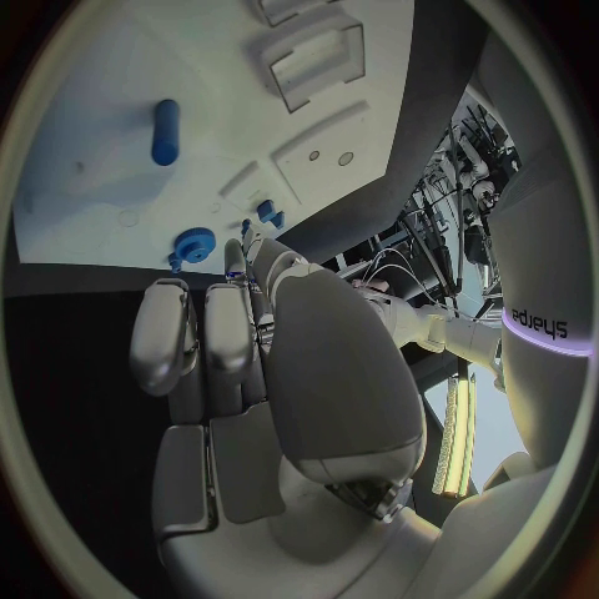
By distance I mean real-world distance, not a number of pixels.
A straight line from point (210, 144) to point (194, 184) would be 4cm long.
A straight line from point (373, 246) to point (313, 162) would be 148cm long.
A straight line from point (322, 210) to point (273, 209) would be 14cm long.
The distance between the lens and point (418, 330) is 41cm.
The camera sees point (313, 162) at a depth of 18cm.
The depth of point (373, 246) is 145cm.
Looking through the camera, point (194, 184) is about 14cm away.
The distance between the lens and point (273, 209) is 21cm.
